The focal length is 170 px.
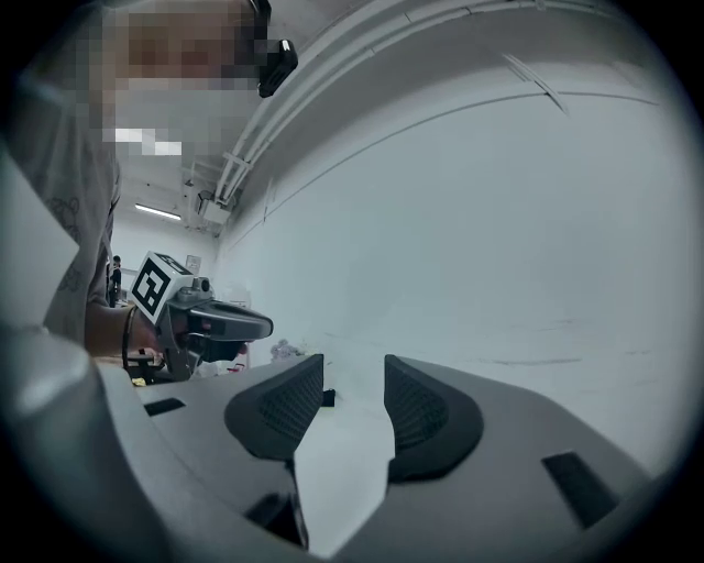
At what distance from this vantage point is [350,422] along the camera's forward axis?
62.9cm

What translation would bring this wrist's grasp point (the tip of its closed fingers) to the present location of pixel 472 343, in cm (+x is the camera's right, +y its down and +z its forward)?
(37.0, 14.6, 32.0)

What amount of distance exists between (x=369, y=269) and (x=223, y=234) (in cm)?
446.6

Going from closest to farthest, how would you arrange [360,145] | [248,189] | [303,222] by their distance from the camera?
1. [360,145]
2. [303,222]
3. [248,189]

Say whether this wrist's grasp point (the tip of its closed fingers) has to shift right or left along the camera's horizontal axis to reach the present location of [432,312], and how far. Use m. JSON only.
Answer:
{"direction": "right", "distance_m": 0.274}

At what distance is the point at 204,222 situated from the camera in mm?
3282

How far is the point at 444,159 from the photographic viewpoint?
1.821 ft

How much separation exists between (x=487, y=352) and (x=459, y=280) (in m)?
0.239

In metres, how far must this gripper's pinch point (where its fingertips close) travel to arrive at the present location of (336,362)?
0.733

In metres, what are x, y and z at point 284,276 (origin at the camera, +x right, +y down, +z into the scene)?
(-0.506, -0.014, 1.165)

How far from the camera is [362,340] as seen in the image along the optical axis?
0.676 meters

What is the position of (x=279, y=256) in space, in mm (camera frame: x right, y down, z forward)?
(-587, -173, 1257)

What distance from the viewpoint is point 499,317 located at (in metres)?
0.390

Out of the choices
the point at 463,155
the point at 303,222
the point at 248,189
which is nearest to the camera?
the point at 463,155

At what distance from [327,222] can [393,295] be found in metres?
0.593

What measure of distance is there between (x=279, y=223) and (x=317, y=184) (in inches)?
20.37

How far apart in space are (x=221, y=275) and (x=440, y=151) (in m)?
3.905

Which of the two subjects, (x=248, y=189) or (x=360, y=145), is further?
(x=248, y=189)

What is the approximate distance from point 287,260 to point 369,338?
84.1 cm

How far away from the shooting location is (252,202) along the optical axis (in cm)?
216.7

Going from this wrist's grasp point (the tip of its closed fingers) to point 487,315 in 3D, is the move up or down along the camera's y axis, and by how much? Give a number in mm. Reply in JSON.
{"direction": "down", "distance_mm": 57}

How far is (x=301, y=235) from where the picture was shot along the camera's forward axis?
1.094 metres

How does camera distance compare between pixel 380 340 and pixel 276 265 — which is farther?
pixel 276 265

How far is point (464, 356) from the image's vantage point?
0.432 meters

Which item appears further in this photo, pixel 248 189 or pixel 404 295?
pixel 248 189

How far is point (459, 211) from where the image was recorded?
1.671ft

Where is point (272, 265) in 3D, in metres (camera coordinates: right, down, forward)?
(-0.691, -0.110, 1.329)
